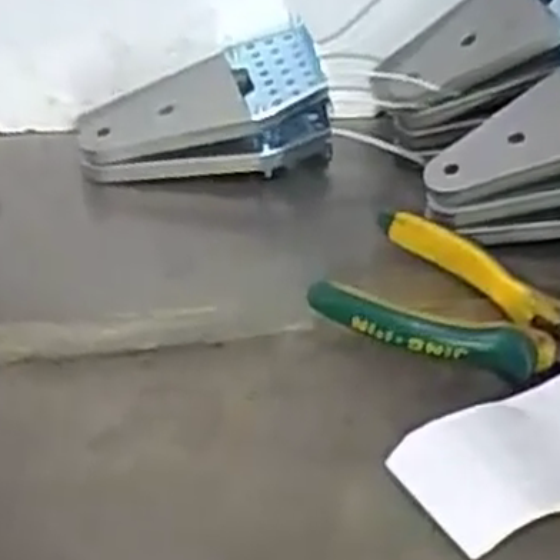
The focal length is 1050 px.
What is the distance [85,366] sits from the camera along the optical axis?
462mm

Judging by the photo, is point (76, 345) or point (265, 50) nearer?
point (76, 345)

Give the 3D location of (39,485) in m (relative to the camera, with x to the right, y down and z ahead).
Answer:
(-0.096, 0.082, 0.416)

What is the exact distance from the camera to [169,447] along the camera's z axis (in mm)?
434

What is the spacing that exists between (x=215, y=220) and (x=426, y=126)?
129 mm

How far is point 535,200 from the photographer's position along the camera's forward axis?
0.53m

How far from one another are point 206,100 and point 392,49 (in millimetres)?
114

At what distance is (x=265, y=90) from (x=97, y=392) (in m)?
0.20

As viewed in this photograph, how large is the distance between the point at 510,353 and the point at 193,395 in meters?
0.14

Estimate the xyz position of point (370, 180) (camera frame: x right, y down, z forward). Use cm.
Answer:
(5.1, -5.6, 59.1)

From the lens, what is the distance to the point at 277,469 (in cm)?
43.1

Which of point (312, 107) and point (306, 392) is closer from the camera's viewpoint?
point (306, 392)

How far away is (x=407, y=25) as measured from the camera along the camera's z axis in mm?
594

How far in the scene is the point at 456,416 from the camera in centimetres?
43.9

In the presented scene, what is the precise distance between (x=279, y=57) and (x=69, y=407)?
24.0cm

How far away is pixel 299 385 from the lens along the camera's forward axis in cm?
46.6

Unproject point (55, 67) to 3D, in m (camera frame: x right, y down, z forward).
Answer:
(-0.126, -0.119, 0.578)

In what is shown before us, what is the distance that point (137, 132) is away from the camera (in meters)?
0.56

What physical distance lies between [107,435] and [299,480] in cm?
8.2

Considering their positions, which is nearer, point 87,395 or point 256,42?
point 87,395

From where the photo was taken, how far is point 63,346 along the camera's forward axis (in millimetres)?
470
